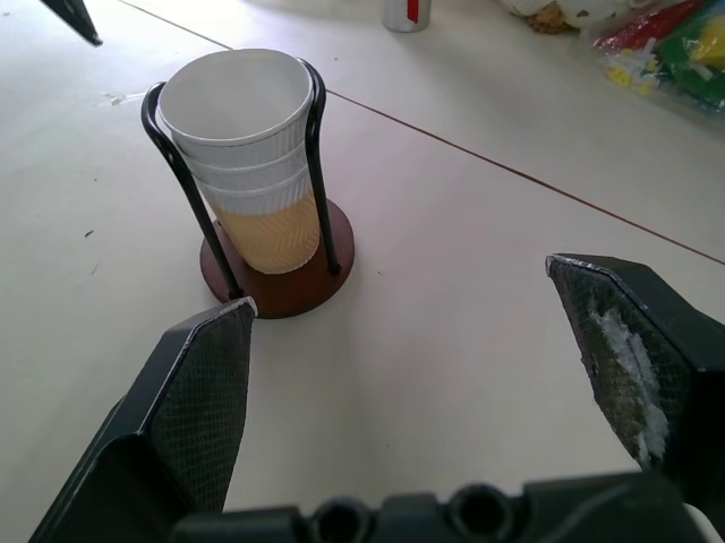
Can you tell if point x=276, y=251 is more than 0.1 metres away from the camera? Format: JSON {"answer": true}
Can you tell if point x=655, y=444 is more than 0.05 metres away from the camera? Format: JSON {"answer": true}
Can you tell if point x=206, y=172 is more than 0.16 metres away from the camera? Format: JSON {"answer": true}
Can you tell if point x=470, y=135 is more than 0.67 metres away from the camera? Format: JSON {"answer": false}
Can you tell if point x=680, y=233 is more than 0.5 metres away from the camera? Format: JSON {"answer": false}
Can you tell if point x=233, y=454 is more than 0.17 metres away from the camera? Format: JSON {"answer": false}
